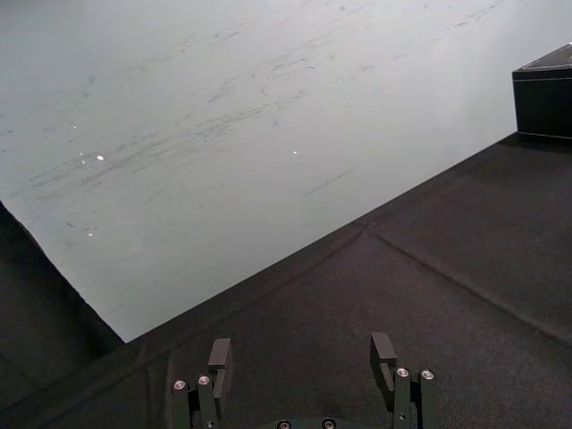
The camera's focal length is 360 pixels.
Work out which of point column 463, row 260 and point column 101, row 286 is closer to the camera. Format: JSON
=> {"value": "point column 463, row 260"}
Would point column 217, row 299 be farther from the viewpoint than point column 517, row 279? Format: JSON
=> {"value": true}
Measure point column 463, row 260 to point column 217, row 299, straight line. Answer in centimetres. Format: JSON
=> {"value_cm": 33.4}
Is point column 47, row 255 nearer than 100 cm to the camera or not? Format: JSON
=> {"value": true}
depth from camera for point column 74, row 47
Answer in centimetres. Format: JSON
=> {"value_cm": 55.9}
